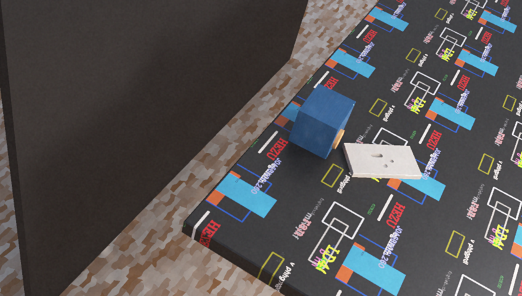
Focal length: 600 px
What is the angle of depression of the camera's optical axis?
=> 44°
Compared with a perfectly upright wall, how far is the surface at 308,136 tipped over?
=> 0°
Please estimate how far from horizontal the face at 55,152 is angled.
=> 90°
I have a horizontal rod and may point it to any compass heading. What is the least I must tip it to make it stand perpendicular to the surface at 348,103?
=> 90°
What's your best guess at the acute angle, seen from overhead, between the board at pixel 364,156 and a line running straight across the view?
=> 8°
